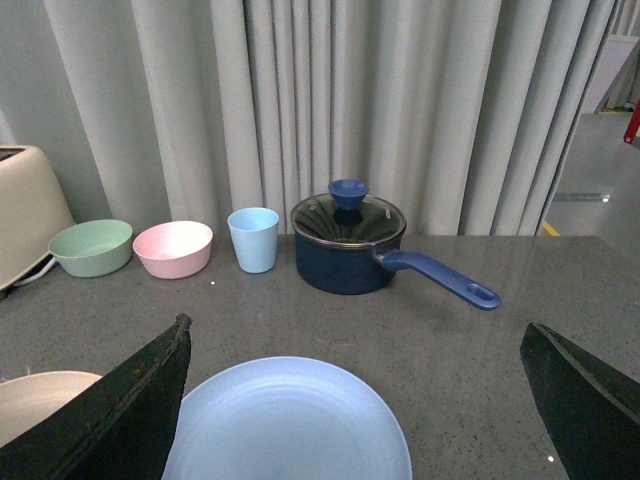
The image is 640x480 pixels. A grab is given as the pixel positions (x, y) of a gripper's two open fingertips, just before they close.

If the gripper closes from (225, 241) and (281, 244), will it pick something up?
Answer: Yes

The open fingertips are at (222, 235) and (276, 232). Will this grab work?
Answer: No

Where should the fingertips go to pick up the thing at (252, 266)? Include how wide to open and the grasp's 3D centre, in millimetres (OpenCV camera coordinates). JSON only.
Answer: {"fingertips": [[227, 247], [283, 242]], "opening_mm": 84, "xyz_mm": [-97, 0, 599]}

